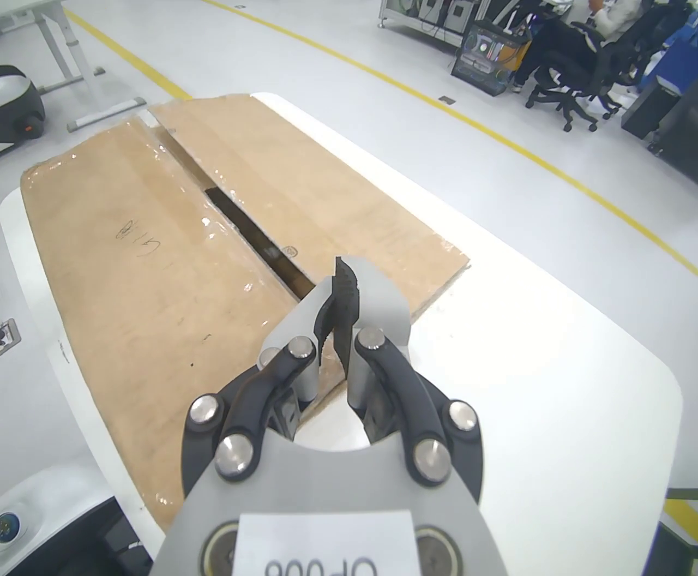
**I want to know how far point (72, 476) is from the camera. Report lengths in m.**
0.440 meters

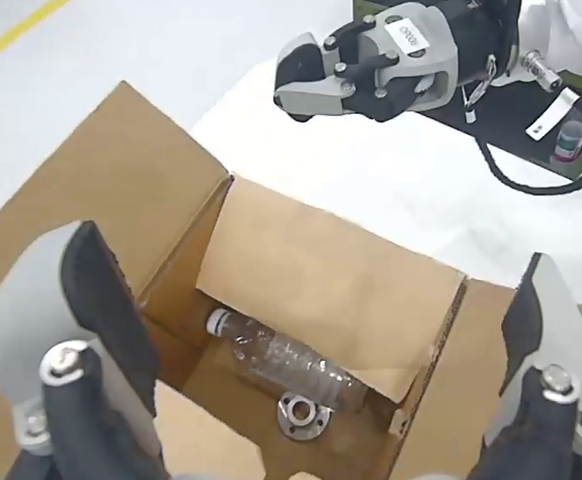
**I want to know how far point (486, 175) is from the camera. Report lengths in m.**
0.554 meters

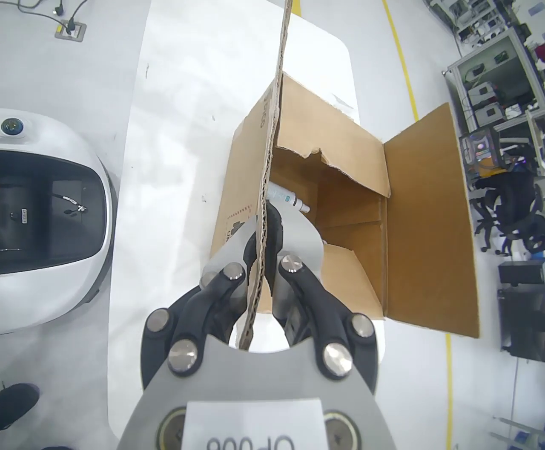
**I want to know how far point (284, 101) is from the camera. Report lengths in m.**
0.255 meters

